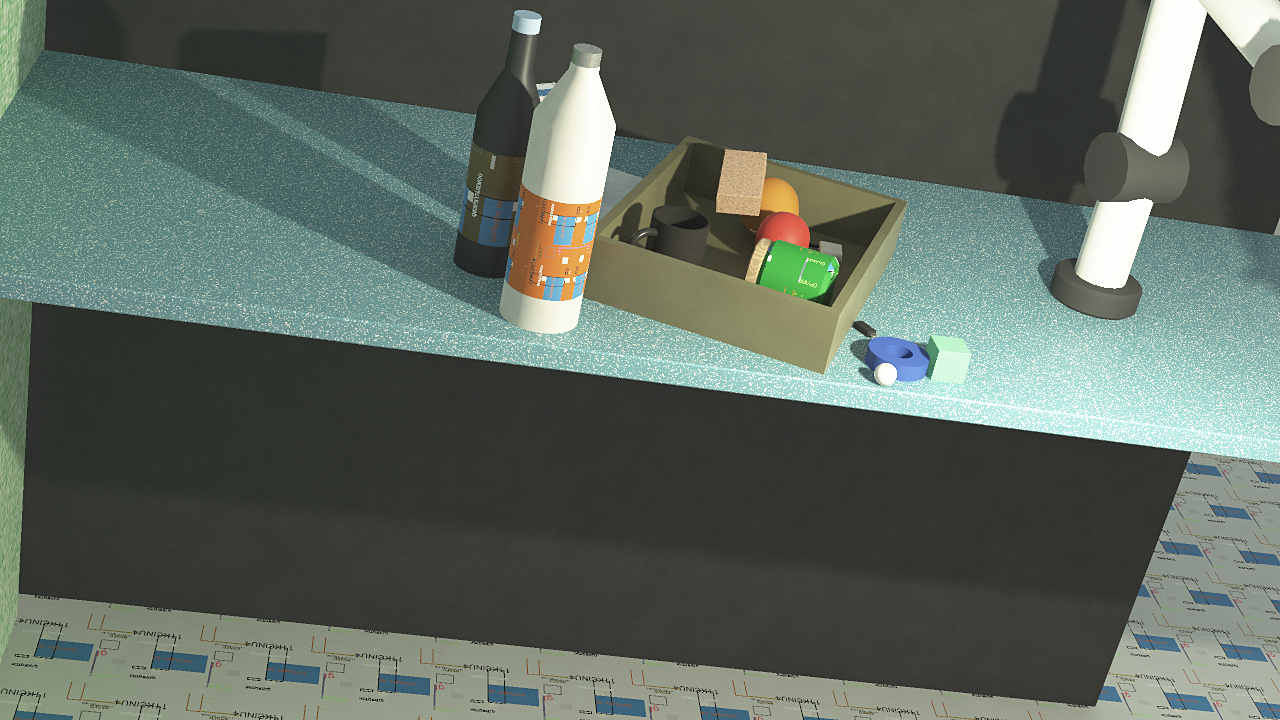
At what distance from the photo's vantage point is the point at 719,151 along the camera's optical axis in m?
2.438

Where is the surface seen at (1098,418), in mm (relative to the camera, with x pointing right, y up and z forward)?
(518, -66, 2120)

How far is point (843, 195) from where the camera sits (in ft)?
7.898

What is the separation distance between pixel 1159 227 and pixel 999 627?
803 millimetres

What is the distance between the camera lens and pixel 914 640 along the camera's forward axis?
3170 millimetres

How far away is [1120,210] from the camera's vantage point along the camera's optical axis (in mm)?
2330

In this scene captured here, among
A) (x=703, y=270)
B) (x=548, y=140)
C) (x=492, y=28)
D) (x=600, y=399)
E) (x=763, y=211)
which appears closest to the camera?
(x=548, y=140)

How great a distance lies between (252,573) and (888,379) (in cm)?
132.4

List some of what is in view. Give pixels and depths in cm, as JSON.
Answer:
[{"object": "plug", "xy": [865, 329], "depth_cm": 219.1}, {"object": "jar", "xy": [793, 270], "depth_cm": 213.2}]

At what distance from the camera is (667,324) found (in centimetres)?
211.9

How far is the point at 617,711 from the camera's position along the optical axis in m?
3.005

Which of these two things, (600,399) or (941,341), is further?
(600,399)

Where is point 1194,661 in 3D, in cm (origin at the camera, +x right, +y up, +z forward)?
(102.2, -55.5, 346.0)

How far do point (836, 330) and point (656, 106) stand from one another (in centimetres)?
72.1

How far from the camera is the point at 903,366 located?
2.097 metres

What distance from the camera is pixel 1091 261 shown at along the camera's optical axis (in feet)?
7.779

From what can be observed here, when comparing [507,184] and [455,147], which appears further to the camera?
[455,147]

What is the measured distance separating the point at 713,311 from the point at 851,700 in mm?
1257
